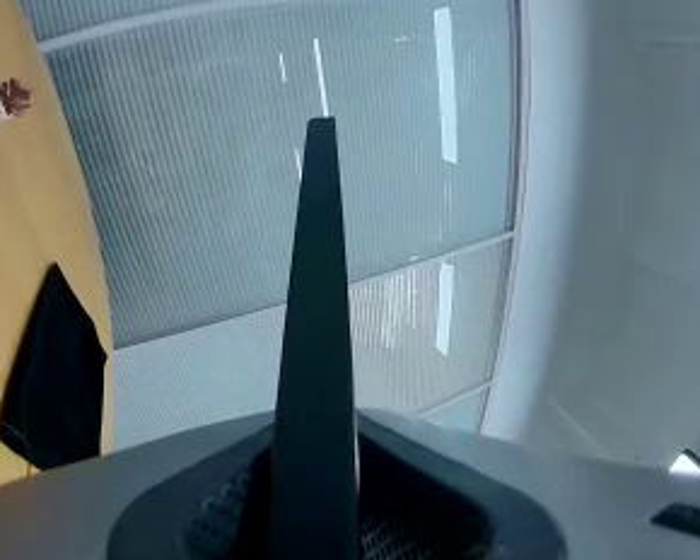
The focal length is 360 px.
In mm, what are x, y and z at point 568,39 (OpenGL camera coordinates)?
(993, 1028, -1289)

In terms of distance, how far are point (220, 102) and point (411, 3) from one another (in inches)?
28.99

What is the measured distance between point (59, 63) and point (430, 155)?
131.3 cm

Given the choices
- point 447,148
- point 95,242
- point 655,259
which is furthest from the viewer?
point 655,259

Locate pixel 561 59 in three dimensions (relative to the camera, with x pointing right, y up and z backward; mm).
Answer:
(956, 945, -1326)

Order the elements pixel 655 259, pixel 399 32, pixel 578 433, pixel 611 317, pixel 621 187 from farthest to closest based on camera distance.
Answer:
1. pixel 578 433
2. pixel 611 317
3. pixel 655 259
4. pixel 621 187
5. pixel 399 32

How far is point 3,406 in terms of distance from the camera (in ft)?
1.080

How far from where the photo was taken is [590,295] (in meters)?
2.255

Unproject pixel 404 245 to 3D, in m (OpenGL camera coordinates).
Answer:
(0.227, 0.144, -1.510)

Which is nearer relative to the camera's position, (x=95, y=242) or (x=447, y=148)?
(x=95, y=242)

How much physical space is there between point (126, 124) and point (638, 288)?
311.6 cm

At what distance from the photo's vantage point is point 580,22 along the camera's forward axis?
4.155ft

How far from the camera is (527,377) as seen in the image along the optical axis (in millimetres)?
2455

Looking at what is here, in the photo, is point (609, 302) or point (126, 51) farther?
point (609, 302)

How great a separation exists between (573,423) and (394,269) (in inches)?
106.75

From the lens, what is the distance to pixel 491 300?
1.889 m

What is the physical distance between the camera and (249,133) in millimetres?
1082

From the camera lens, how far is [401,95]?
3.907 feet

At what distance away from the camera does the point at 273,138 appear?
111.7 cm

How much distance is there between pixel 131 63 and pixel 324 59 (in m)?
0.603

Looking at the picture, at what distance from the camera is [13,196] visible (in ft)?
1.375

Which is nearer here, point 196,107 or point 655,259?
point 196,107

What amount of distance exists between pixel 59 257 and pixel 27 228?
0.105 meters
